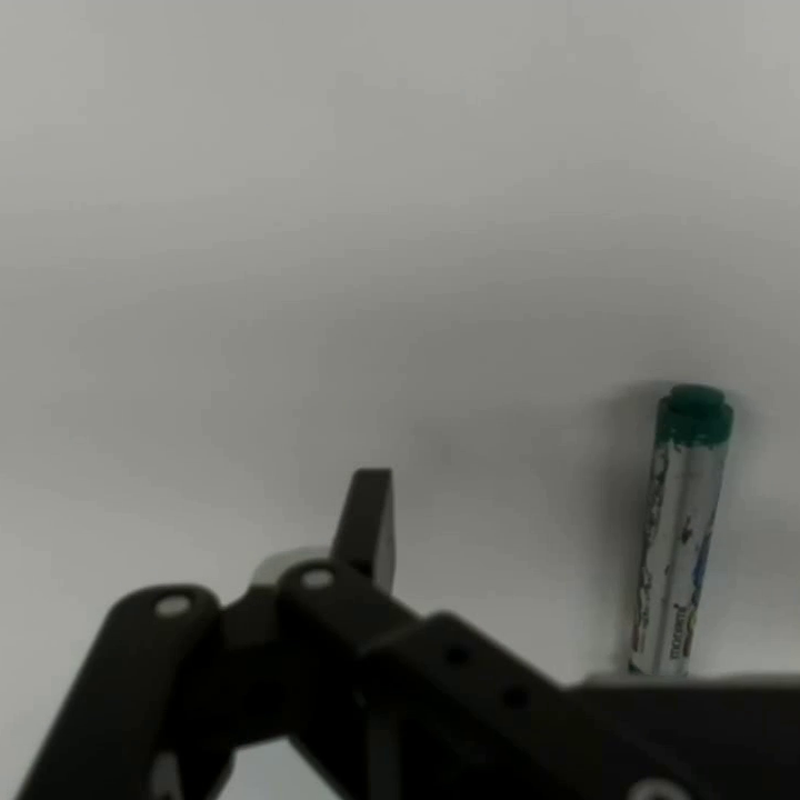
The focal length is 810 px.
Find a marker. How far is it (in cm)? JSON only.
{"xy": [695, 412], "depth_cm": 21.4}
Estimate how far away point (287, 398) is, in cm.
23.3
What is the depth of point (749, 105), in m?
0.20
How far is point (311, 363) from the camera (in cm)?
22.9
